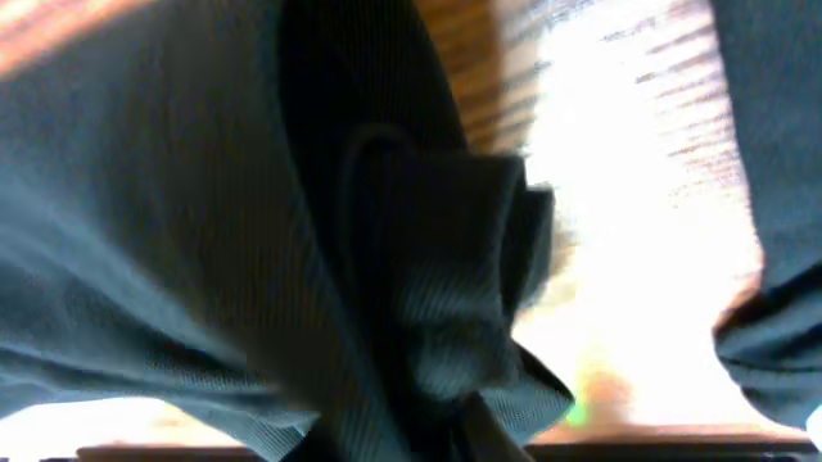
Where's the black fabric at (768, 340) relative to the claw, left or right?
right
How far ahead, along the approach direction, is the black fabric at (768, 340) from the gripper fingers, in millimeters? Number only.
24
